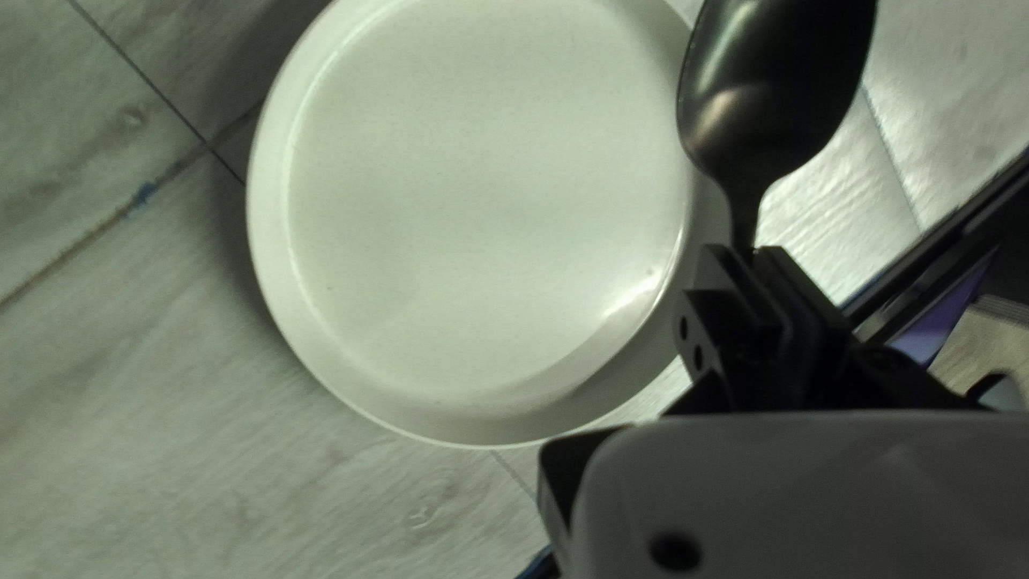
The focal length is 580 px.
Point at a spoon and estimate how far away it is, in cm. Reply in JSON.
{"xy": [772, 86], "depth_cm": 13.7}
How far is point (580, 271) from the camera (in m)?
0.32
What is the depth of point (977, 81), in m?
0.35
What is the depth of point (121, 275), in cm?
26.6
